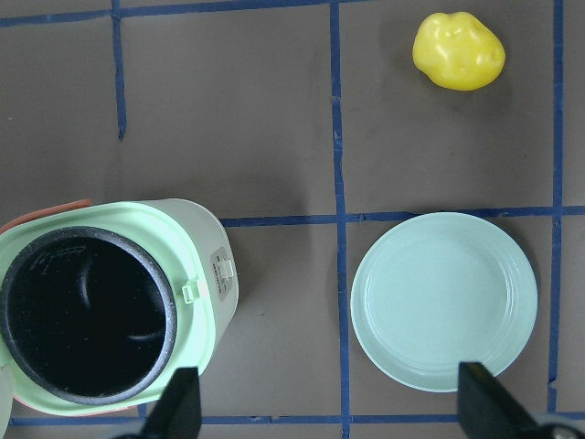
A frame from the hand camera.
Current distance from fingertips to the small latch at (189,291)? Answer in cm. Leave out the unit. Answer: 18.6
